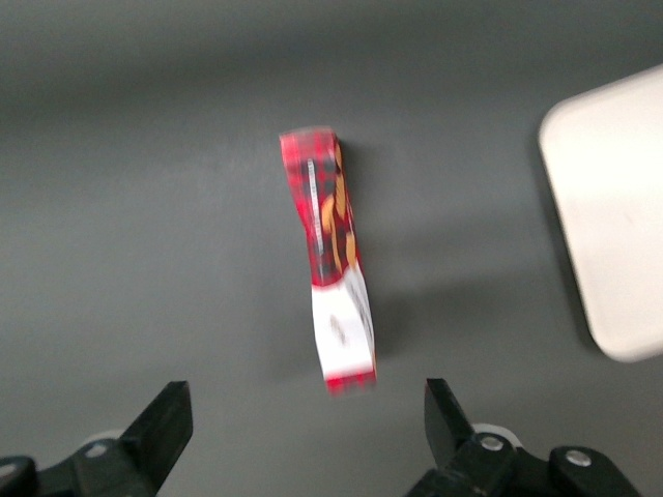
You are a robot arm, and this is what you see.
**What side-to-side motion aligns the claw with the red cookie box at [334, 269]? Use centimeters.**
1.3cm to the right.

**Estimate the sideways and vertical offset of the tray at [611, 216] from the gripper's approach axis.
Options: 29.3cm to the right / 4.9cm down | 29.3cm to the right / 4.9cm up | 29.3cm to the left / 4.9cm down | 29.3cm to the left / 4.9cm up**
29.3cm to the right / 4.9cm up

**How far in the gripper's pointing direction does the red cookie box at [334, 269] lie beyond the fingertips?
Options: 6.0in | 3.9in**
6.0in

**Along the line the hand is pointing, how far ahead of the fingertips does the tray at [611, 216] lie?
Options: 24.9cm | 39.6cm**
24.9cm

